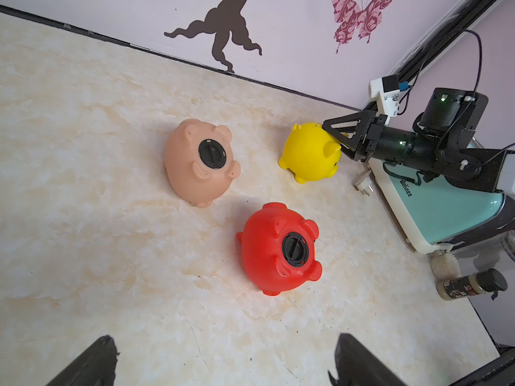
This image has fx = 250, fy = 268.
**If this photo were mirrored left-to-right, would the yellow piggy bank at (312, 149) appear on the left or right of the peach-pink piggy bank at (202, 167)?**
Left.

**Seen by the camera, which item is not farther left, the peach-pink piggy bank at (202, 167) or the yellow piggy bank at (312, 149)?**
The yellow piggy bank.

